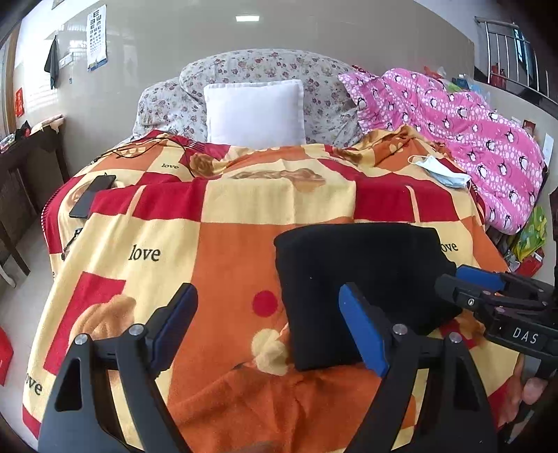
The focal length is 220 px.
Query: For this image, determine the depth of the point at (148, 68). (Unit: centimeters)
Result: 83.8
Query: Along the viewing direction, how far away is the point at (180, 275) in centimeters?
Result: 23.8
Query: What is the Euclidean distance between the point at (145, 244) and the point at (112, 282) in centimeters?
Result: 7.3
